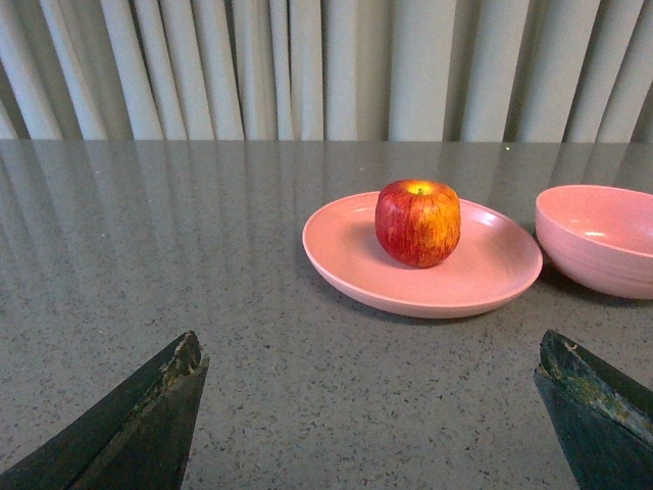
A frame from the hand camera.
Identify whether the plate at (493, 265) is left or right of the gripper in the image.
right

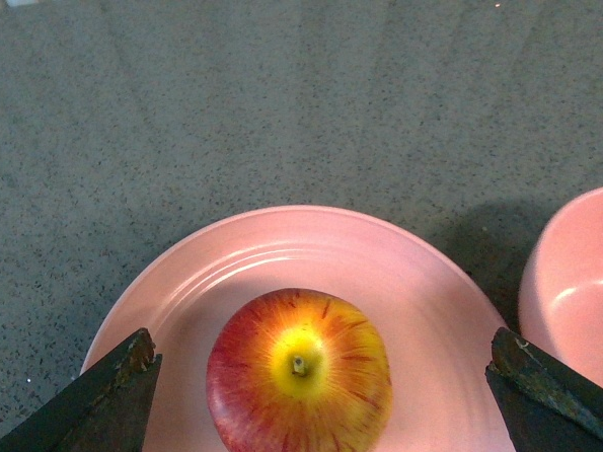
Identify whether the bowl at (560, 301) is left or right of the gripper in the image.
right

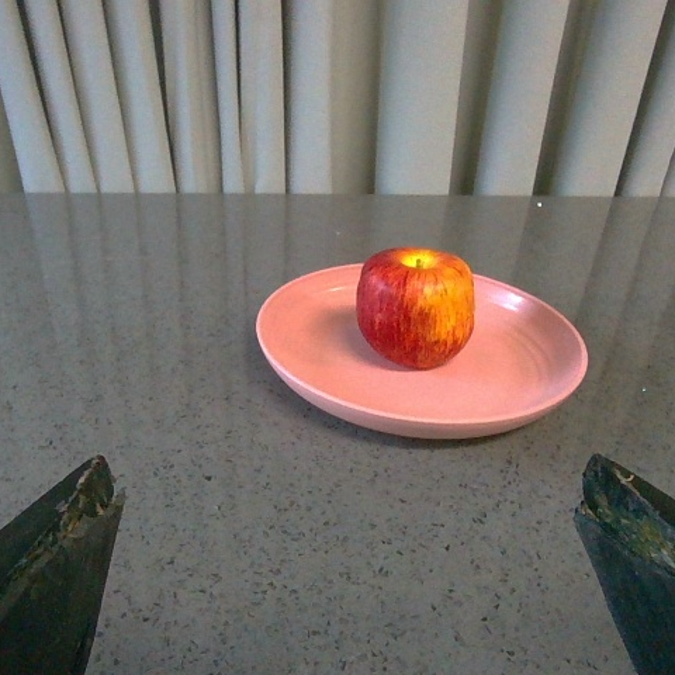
Identify whether the apple is left or right of the gripper in the image.
right

